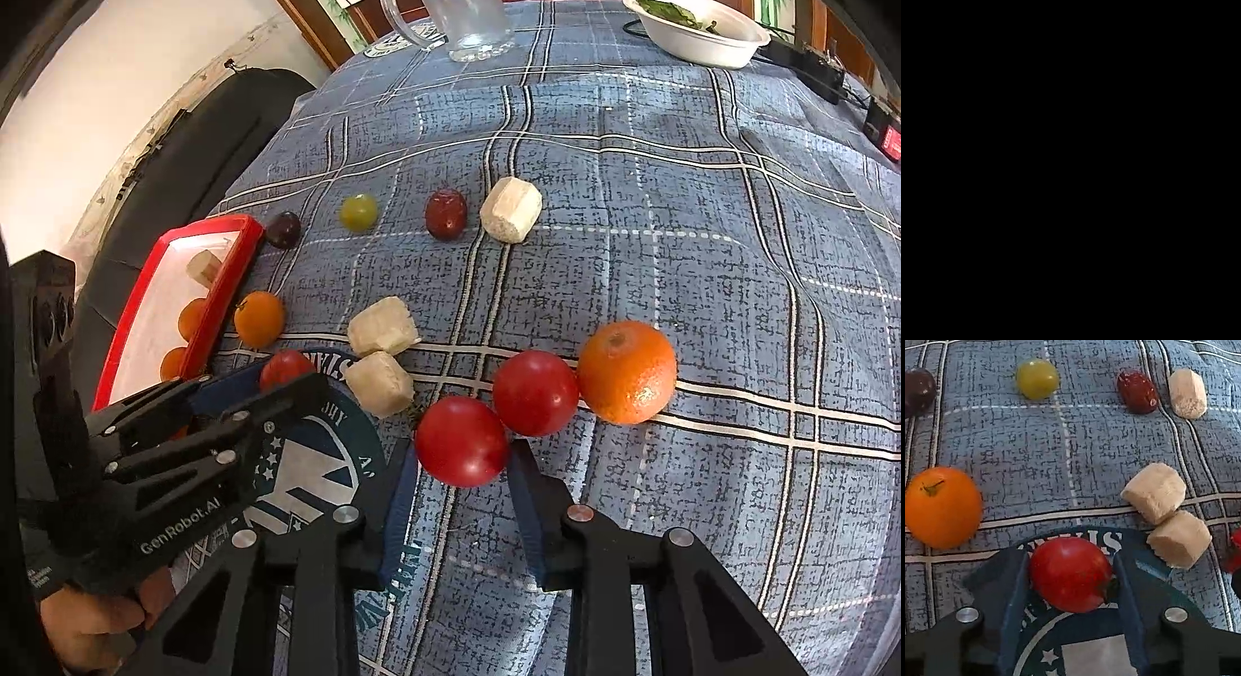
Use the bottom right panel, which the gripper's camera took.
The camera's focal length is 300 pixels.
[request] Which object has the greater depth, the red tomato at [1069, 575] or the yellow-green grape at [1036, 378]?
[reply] yellow-green grape
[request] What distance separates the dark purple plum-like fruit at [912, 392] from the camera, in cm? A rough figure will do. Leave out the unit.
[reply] 14
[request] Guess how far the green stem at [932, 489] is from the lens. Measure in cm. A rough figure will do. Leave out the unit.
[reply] 11
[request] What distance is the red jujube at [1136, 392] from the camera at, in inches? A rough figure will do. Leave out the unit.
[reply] 7
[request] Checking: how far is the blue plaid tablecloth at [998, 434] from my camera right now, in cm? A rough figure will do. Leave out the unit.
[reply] 16
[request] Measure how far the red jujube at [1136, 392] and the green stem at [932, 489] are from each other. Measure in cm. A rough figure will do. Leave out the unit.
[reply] 13
